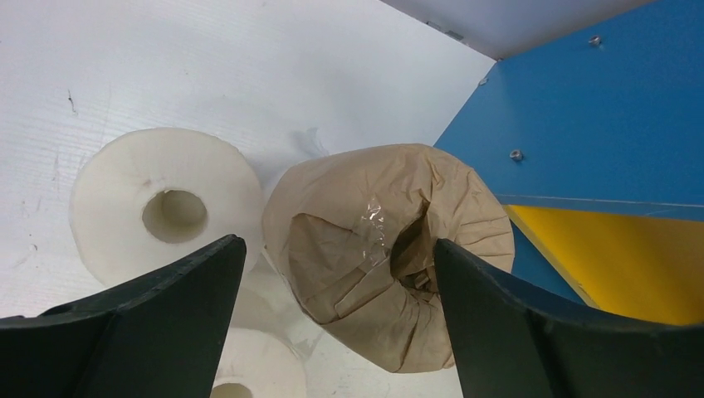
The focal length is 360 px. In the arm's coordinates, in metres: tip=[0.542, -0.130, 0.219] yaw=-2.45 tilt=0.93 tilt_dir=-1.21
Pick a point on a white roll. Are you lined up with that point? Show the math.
White roll: pixel (167, 190)
Going straight down, the gripper lands at: (337, 244)
Error right in the image ≈ -0.070 m
Error up in the image ≈ 0.022 m
Image right, in the arm's axes = (cos(yaw), sin(yaw)) = (cos(-2.45), sin(-2.45)) = (-0.770, -0.638)
Image up, in the arm's axes = (-sin(yaw), cos(yaw)) = (0.638, -0.770)
Move = error right × image right + error up × image up = -0.070 × (-0.770, -0.638) + 0.022 × (0.638, -0.770) = (0.068, 0.028) m
Target = tip + move = (0.542, -0.130) + (0.068, 0.028) = (0.610, -0.102) m
Length of the move = √(0.068² + 0.028²) = 0.074 m
Lined up (within 0.02 m)? 0.074 ≥ 0.02, so no
